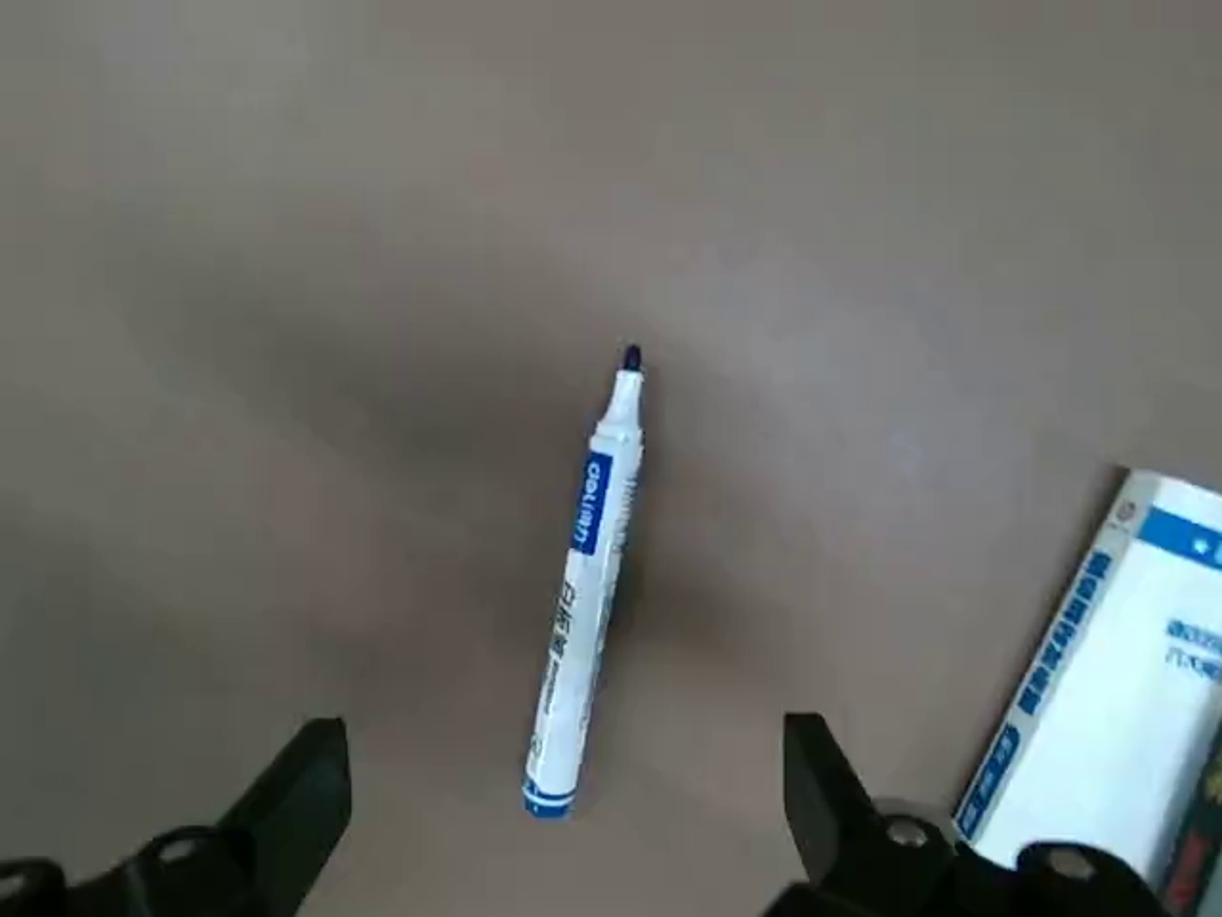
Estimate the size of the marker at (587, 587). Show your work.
Actual size ≈ 13.7 cm
Edge pixels: (542, 817), (635, 347)
Size in pixels = sqrt((635 - 542)^2 + (817 - 347)^2) = 479 px
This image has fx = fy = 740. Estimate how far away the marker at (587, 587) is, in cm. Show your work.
Distance from the camera = focal length * actual size / size in pixels = 740 * 13.7 / 479 = 21.2 cm
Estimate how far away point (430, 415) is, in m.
0.214
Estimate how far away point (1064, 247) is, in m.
0.196
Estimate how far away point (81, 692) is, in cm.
23.2
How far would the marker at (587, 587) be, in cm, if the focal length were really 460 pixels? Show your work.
Distance from the camera = focal length * actual size / size in pixels = 460 * 13.7 / 479 = 13.2 cm
